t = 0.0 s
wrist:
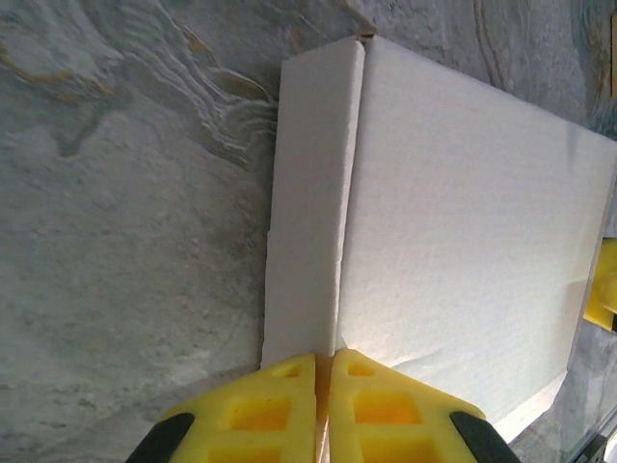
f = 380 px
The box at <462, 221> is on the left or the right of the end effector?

right

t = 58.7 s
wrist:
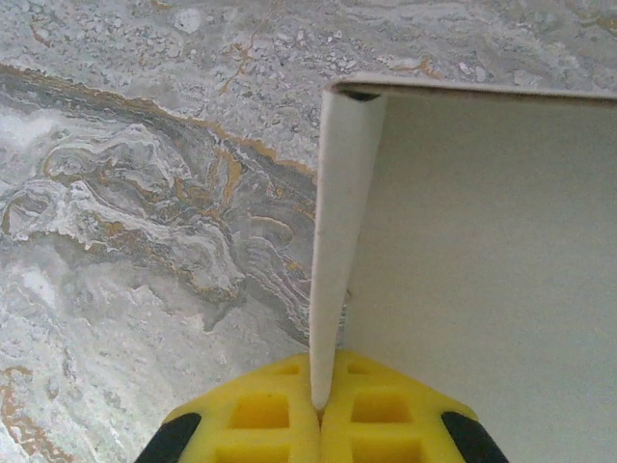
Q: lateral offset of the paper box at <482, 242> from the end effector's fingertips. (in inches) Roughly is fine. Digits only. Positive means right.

+2

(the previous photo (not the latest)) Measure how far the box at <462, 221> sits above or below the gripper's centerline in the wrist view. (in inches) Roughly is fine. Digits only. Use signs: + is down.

-1

